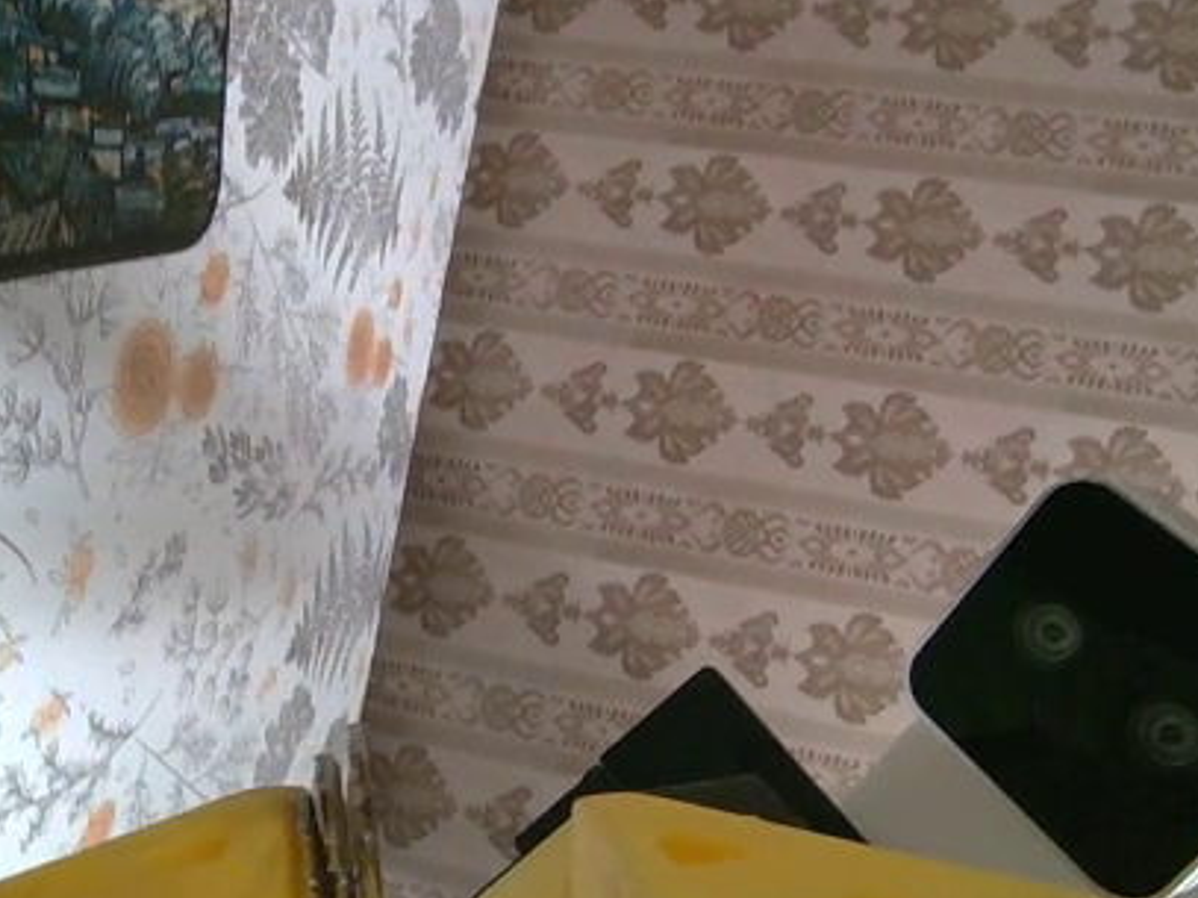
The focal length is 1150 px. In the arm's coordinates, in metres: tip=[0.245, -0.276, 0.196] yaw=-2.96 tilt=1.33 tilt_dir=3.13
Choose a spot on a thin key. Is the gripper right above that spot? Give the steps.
Thin key: pixel (342, 887)
Where the gripper would land: left of the picture
Error right in the picture: about -0.011 m, after correcting for the viewing angle (in raw pixels, the point is right of the landing spot)
Error up in the picture: about 0.006 m
Picture right, in the arm's axes = (cos(yaw), sin(yaw)) = (cos(-2.96), sin(-2.96)) = (-0.984, -0.181)
Picture up, in the arm's axes = (-sin(yaw), cos(yaw)) = (0.181, -0.984)
Move = error right * picture right + error up * picture up = -0.011 * (-0.984, -0.181) + 0.006 * (0.181, -0.984) = (0.012, -0.004) m
Target = tip + move = (0.245, -0.276) + (0.012, -0.004) = (0.257, -0.280) m
Distance to move = sqrt(0.012^2 + (-0.004)^2) = 0.013 m
Lined up (within 0.02 m)? 0.013 < 0.02, so yes
